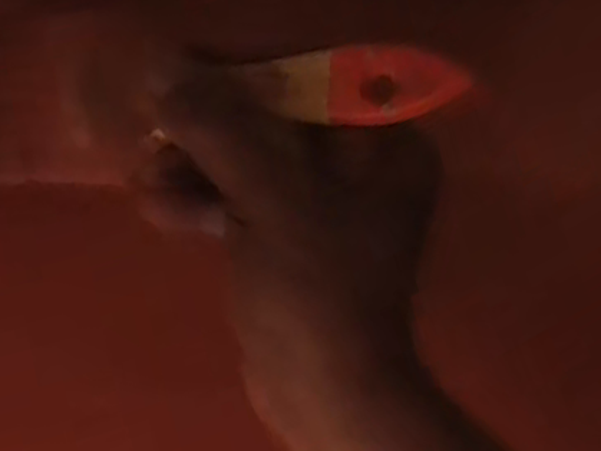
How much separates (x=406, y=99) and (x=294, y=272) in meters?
0.066

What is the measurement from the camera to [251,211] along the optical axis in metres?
0.298

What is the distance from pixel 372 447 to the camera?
0.291 meters

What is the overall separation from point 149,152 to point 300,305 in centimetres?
8.8

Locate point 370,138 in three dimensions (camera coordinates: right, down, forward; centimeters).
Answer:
(2.4, -2.9, 30.9)

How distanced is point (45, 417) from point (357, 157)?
0.216m

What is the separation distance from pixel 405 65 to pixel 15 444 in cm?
25.8

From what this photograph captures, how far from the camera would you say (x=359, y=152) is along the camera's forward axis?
30.7 centimetres

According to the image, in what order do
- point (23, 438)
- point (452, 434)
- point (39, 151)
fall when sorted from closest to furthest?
1. point (452, 434)
2. point (39, 151)
3. point (23, 438)

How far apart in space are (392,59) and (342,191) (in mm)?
46

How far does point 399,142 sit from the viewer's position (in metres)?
0.311

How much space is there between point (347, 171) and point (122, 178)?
89 mm

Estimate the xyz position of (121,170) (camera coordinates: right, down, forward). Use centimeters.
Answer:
(-6.5, -2.0, 34.1)

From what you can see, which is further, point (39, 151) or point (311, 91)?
point (39, 151)

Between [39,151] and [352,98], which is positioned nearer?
[352,98]

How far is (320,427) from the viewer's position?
0.297 metres

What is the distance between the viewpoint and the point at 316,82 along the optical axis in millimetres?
308

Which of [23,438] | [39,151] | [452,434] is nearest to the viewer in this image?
[452,434]

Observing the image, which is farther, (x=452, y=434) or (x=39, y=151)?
(x=39, y=151)

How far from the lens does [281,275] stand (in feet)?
0.964

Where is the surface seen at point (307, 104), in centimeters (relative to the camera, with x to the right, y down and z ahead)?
(0.2, -4.0, 30.8)

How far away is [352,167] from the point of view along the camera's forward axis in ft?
1.000

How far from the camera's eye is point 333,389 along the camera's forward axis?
0.960ft
